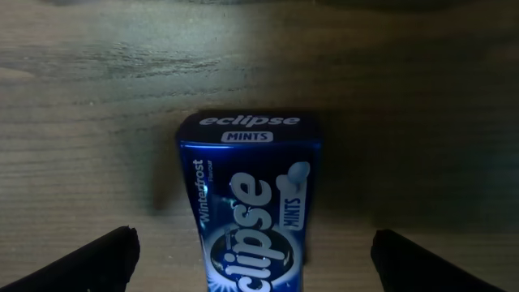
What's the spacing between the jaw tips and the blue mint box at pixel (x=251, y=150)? 4.3 cm in a straight line.
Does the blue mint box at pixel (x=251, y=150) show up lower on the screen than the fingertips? No.
